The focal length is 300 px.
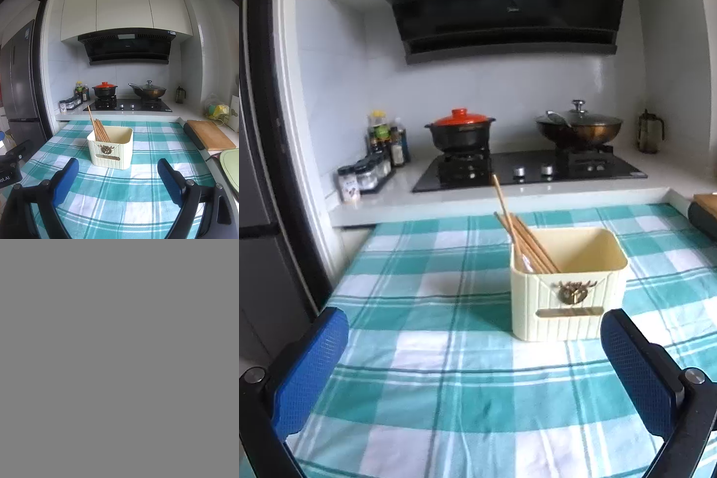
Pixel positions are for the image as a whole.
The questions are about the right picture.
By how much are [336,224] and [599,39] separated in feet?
4.040

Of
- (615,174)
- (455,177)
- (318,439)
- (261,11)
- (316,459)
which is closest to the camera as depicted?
(316,459)

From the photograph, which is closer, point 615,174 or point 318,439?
point 318,439

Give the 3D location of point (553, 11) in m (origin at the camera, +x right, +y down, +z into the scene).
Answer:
(0.294, -0.853, 0.886)

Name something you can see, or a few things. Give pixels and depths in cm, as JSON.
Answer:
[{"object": "cream ribbed holder box", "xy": [566, 292], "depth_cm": 37.8}, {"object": "teal-and-white checked cloth", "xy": [455, 395], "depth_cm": 36.1}]

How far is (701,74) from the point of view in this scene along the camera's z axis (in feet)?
2.336

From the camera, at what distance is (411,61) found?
1.063m

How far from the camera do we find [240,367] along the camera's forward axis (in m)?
1.193

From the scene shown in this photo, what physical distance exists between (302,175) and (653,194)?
100.2 cm

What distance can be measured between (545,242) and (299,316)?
95.2 centimetres

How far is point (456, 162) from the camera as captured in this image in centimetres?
102.0

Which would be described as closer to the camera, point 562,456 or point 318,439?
point 562,456

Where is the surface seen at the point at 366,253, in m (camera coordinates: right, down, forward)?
(-0.274, 0.039, 0.714)

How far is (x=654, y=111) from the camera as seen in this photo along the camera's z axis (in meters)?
1.110

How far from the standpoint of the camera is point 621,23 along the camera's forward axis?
39.62 inches

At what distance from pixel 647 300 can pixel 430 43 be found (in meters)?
1.151

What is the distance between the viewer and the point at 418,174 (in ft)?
3.559

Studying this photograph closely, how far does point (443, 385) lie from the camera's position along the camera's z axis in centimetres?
37.6
